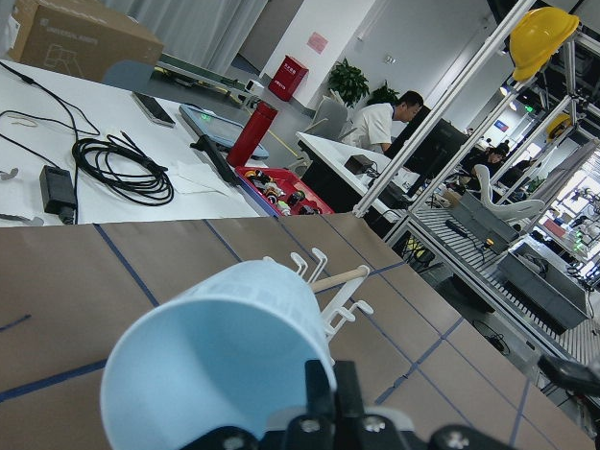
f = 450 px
**Guess how far point (x=125, y=102) is from the lens. (Unit: metres) Digits only.**
1.32

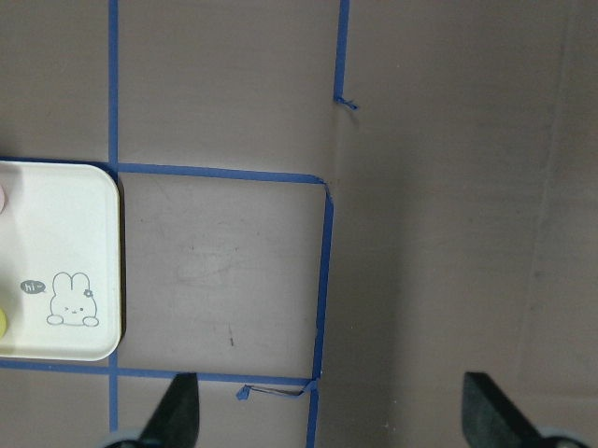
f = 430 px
**Guess how far point (x=58, y=100) is from the lens. (Unit: metres) Digits only.**
0.47

